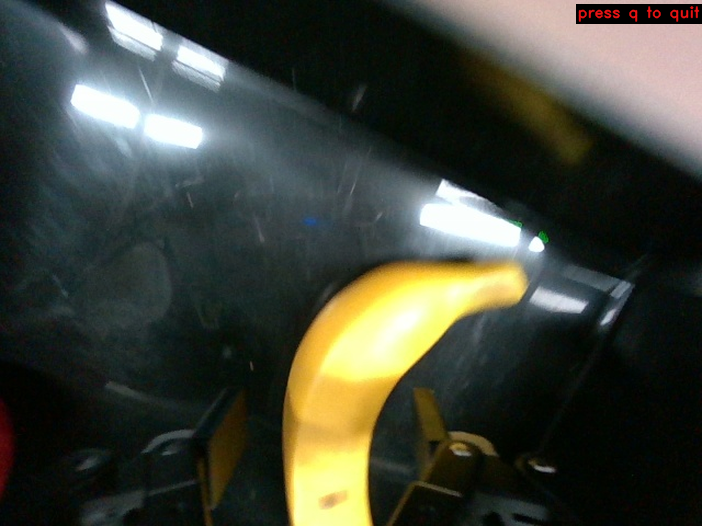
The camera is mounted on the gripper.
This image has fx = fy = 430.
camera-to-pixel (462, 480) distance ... 103 millimeters
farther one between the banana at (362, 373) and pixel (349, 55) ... pixel (349, 55)
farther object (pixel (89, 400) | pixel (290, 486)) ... pixel (89, 400)
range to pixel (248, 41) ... 161 millimeters
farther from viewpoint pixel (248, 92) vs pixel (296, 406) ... pixel (248, 92)
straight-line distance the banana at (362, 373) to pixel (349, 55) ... 119 millimeters
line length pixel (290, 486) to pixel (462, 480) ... 66 millimeters
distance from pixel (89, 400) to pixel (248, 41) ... 162 millimeters
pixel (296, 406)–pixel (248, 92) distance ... 120 millimeters
